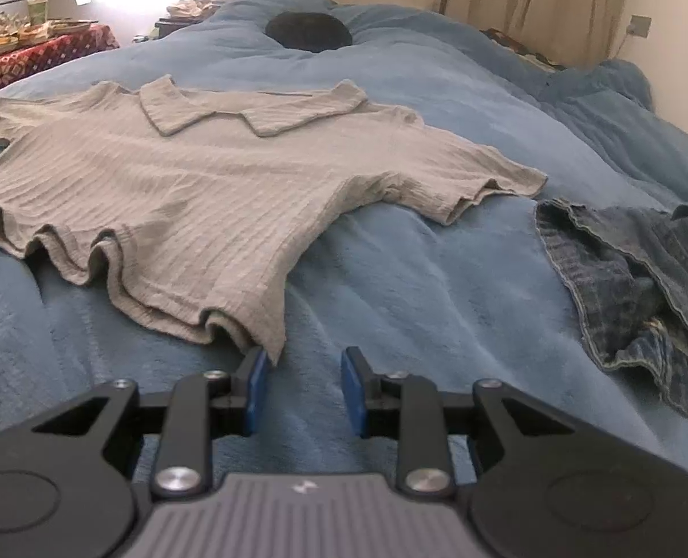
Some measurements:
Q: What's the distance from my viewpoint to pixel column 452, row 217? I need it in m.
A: 0.242 meters
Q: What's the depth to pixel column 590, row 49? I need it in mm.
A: 1411 millimeters
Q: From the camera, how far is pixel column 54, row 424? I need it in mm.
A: 67 millimeters
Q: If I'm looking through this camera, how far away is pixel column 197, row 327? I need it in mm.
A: 156 millimeters
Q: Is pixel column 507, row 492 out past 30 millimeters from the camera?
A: Yes
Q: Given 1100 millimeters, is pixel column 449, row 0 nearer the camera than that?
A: No
